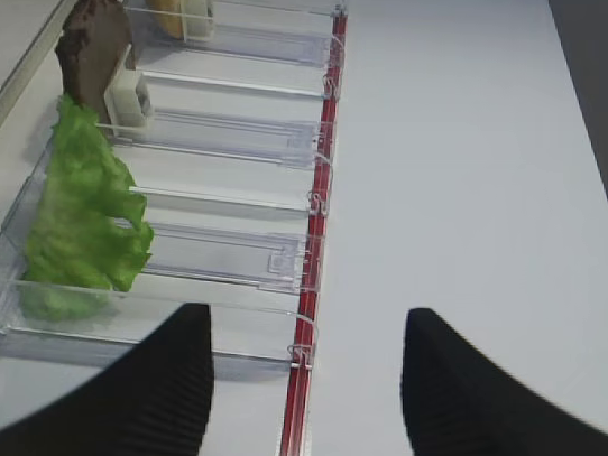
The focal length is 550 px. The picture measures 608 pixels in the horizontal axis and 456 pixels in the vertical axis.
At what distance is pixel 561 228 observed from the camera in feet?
1.20

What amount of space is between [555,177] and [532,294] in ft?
0.35

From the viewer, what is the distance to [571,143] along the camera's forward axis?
41.4 cm

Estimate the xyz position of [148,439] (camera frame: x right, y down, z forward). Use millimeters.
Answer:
(-22, 30, 79)

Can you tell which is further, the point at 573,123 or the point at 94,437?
the point at 573,123

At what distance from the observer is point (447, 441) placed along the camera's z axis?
9.0cm

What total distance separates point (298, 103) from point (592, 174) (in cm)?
22.3

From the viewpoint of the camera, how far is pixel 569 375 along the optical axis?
0.994ft

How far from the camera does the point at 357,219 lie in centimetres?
36.0

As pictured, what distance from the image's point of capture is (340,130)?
40.8cm

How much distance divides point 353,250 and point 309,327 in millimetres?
61

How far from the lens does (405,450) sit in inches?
10.81

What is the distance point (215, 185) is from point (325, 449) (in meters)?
0.18

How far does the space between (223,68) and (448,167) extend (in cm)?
19.5

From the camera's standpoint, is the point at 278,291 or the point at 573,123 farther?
the point at 573,123

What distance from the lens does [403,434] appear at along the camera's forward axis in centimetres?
27.9

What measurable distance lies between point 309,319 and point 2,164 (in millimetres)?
232

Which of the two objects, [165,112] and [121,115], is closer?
[121,115]

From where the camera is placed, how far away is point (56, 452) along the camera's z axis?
6.3 centimetres

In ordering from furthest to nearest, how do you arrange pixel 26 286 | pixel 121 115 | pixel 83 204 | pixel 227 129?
1. pixel 227 129
2. pixel 121 115
3. pixel 26 286
4. pixel 83 204

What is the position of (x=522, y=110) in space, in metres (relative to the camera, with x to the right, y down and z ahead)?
(0.174, -0.094, 0.434)

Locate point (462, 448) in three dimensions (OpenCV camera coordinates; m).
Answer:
(0.023, 0.033, 0.081)

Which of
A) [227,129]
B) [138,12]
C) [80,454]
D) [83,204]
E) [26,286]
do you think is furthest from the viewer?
[138,12]
